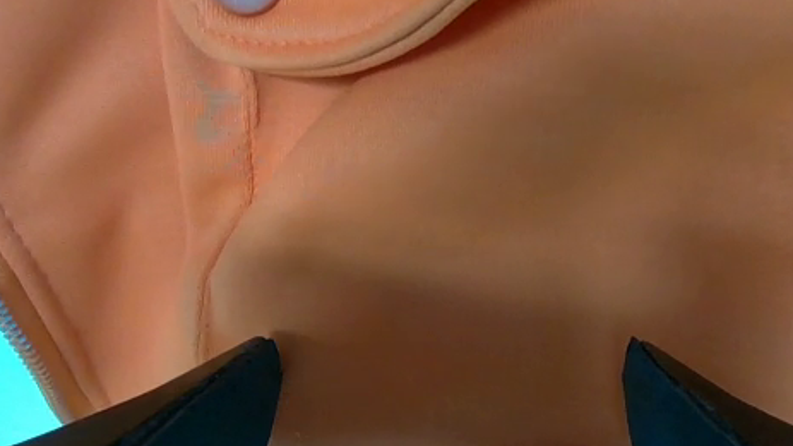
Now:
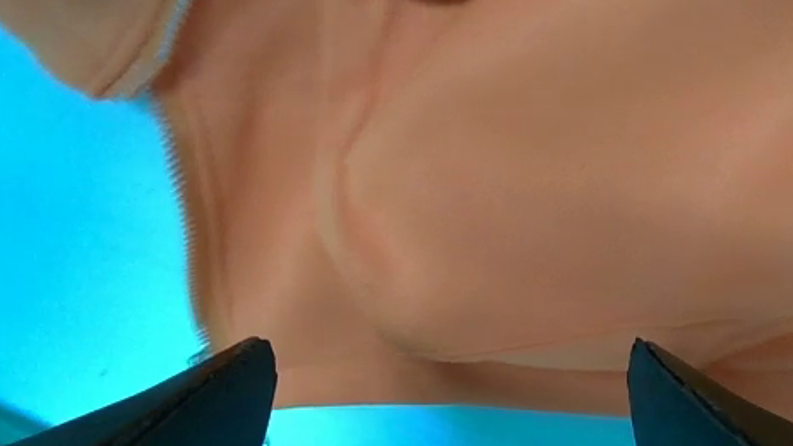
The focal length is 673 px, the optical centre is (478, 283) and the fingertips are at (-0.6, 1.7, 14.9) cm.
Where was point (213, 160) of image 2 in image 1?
[46, 281]
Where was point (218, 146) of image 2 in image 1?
[49, 265]
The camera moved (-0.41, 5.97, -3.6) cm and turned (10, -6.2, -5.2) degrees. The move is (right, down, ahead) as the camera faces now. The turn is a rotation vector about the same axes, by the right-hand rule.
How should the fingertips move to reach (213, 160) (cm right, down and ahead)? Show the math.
In image 1: (46, 281)
Lens distortion: small
Corrected for the turn = (46, 281) rotated by (-10, 6.2, 5.2) degrees = (136, 362)
Shift in y = 362 - 160 = 202 px
Pixels from centre = 362 - 283 = 79 px
Depth = (focal length * move down - pixels from centre * move ahead) / shift = (673 * 5.97 - 79 * (-3.6)) / 202 = (4017.81 - (-284.4)) / 202 = 4302.21 / 202 = 21.3 cm
Right of the camera = (x - centre x) * depth / focal length = (213 - 478) * 21.3 / 673 = -8.4 cm
Down from the camera = (y - centre y) * depth / focal length = (160 - 283) * 21.3 / 673 = -3.9 cm
Offset = (right, down, depth) - fingertips = (-8.4, -3.9, 21.3) - (-0.6, 1.7, 14.9) = (-7.8, -5.6, 6.4) cm
Between the fingers? no
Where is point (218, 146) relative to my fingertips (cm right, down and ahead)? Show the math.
In image 1: (49, 265)
Lens distortion: small
Corrected for the turn = (49, 265) rotated by (-10, 6.2, 5.2) degrees = (141, 347)
Shift in y = 347 - 146 = 201 px
Pixels from centre = 347 - 283 = 64 px
Depth = (focal length * move down - pixels from centre * move ahead) / shift = (673 * 5.97 - 64 * (-3.6)) / 201 = (4017.81 - (-230.4)) / 201 = 4248.21 / 201 = 21.1 cm
Right of the camera = (x - centre x) * depth / focal length = (218 - 478) * 21.1 / 673 = -8.2 cm
Down from the camera = (y - centre y) * depth / focal length = (146 - 283) * 21.1 / 673 = -4.3 cm
Offset = (right, down, depth) - fingertips = (-8.2, -4.3, 21.1) - (-0.6, 1.7, 14.9) = (-7.6, -6.0, 6.2) cm
Between the fingers? no
